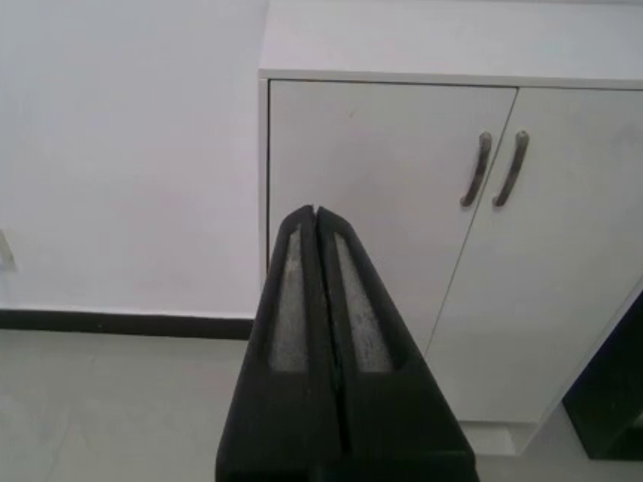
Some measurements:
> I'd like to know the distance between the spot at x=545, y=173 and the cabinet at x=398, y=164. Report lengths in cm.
17.5 centimetres
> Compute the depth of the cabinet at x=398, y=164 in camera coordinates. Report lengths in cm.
57.9 centimetres
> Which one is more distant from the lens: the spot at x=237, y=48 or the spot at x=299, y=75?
the spot at x=237, y=48
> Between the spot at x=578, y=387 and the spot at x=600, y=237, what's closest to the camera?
the spot at x=600, y=237
